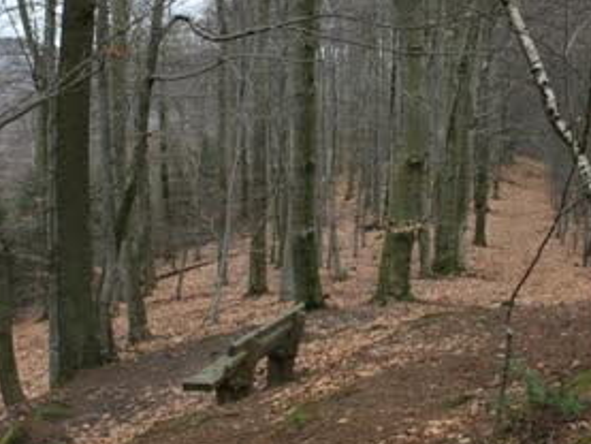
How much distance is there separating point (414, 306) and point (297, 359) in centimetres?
377

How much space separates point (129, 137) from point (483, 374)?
16.0m

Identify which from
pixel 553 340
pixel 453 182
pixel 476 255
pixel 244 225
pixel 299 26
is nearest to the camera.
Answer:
pixel 553 340

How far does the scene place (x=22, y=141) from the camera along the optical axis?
28.7 m

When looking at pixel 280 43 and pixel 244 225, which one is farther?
pixel 244 225

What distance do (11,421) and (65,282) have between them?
185 cm

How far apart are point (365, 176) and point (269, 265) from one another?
29.1 feet

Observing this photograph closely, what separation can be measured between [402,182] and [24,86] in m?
11.0

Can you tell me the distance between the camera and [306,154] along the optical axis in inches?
491

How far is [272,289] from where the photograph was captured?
22548mm

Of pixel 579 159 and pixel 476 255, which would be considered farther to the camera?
pixel 476 255

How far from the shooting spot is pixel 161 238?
104ft

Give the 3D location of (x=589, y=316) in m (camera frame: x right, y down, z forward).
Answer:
(3.22, 1.04, 9.59)

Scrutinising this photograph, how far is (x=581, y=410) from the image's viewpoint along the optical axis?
431cm

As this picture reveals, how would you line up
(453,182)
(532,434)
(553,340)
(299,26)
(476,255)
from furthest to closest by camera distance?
(476,255) > (453,182) > (299,26) > (553,340) > (532,434)

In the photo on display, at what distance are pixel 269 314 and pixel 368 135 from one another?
55.4ft

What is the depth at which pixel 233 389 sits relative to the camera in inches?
331

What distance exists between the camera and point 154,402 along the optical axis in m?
9.85

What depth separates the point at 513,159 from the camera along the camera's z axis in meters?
54.7

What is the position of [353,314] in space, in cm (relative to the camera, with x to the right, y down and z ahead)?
(80, 126, 1229)

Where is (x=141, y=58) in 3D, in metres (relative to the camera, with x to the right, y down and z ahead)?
(-3.33, -3.57, 19.71)

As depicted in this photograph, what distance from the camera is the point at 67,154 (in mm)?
10956

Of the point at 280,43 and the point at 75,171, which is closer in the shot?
the point at 75,171
